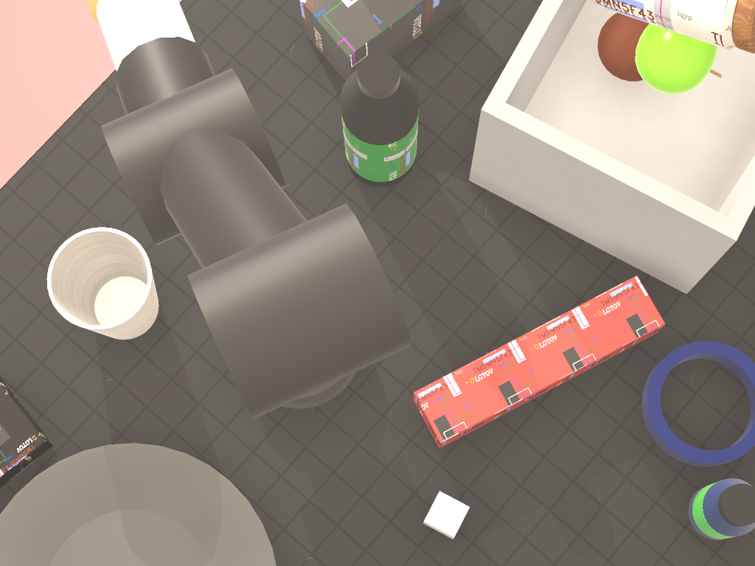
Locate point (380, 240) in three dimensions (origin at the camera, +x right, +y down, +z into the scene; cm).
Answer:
(0.3, -3.5, 114.9)

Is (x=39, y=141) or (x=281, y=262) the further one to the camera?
(x=39, y=141)

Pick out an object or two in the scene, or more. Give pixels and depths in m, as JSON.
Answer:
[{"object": "cube", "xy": [446, 515], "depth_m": 1.072}, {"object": "bottle", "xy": [380, 121], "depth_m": 1.022}]

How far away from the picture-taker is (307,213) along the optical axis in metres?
1.155

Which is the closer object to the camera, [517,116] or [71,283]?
[517,116]

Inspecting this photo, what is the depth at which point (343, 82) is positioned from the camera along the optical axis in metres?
1.180

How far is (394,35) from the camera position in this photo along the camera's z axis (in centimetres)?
114.3

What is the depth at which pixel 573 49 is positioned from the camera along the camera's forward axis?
1.181 meters

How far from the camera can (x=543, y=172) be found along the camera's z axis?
1047 millimetres

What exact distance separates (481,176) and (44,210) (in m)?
0.361

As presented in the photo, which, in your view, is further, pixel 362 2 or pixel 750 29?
pixel 362 2

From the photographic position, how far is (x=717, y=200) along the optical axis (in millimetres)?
1149

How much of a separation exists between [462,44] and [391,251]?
19.1 cm

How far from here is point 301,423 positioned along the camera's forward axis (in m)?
1.116

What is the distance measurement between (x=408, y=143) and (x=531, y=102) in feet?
0.478

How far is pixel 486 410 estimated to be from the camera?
1.075 metres

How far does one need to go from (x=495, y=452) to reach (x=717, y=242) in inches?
9.80

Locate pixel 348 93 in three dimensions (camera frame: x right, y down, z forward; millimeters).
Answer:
(-21, -139, 1028)
